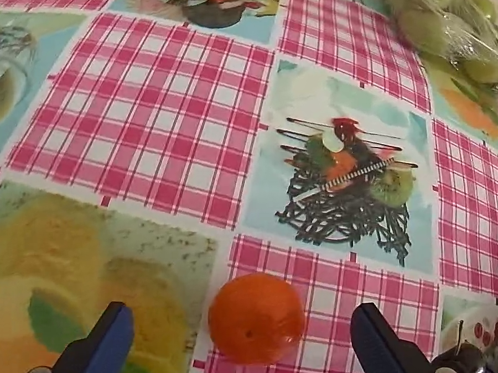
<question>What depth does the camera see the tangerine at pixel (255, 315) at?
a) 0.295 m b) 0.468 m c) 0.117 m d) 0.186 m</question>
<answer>c</answer>
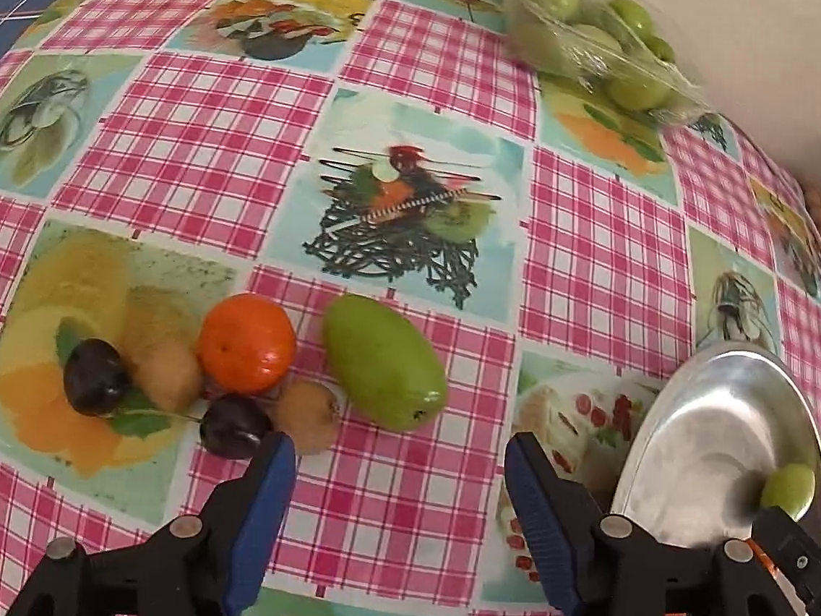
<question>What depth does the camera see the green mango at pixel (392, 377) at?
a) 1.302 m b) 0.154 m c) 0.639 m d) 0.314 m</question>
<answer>b</answer>
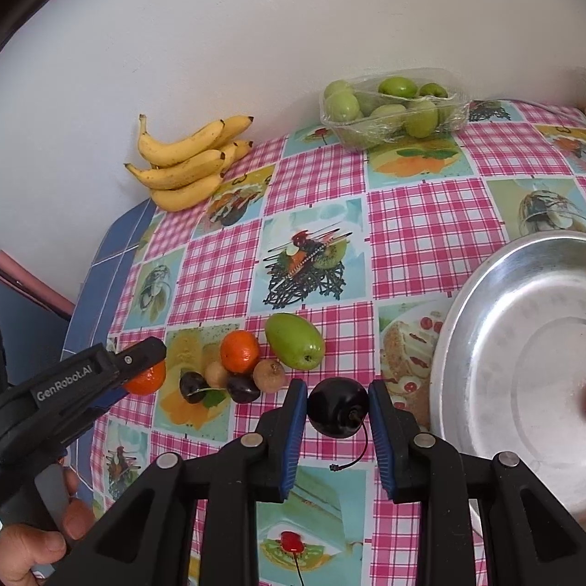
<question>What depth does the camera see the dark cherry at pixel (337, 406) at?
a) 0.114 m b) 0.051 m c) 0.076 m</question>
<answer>a</answer>
